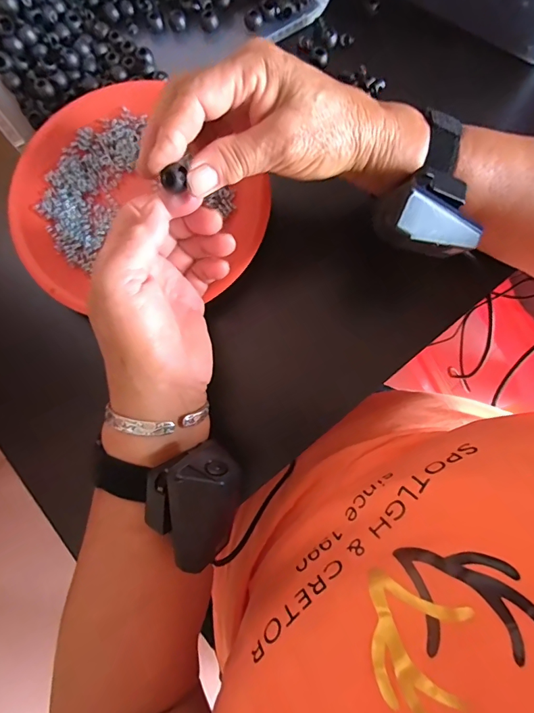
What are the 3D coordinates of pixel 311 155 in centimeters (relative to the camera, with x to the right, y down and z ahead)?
(2.5, -11.4, 23.8)

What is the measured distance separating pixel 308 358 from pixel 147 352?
0.226m

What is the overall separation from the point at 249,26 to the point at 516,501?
0.414 m

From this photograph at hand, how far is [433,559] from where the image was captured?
205 mm

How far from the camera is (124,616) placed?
24.2cm

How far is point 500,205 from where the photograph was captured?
274 millimetres

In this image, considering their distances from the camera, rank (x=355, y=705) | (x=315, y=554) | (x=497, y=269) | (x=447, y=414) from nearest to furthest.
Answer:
(x=355, y=705)
(x=315, y=554)
(x=497, y=269)
(x=447, y=414)

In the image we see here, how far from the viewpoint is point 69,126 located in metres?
0.340

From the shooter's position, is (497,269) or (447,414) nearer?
(497,269)

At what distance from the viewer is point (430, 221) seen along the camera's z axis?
25.0 centimetres

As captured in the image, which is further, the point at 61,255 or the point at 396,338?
the point at 396,338

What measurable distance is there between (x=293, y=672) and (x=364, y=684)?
37 millimetres

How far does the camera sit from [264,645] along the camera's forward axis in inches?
8.80

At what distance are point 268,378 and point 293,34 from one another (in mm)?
314

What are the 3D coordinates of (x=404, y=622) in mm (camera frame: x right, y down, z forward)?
(63, 123, 194)

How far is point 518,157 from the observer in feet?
0.853

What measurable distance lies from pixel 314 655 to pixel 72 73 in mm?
449

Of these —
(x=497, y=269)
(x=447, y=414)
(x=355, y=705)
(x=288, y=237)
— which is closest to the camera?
(x=355, y=705)

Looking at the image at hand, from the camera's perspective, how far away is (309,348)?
420mm

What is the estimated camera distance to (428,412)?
1.198 ft

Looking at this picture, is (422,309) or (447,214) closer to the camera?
(447,214)

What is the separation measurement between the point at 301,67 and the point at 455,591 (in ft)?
0.894

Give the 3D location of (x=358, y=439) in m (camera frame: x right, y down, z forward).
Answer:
(0.077, 0.069, 0.351)
